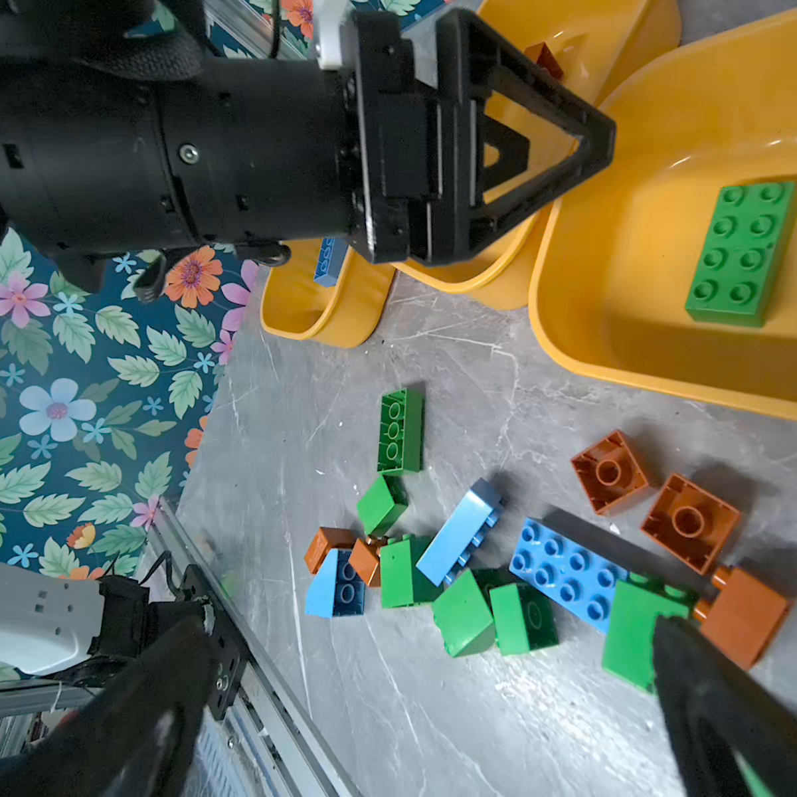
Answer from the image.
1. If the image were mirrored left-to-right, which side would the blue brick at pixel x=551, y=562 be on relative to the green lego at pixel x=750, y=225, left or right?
Right.
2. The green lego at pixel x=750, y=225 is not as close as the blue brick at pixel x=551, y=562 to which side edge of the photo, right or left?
Left.
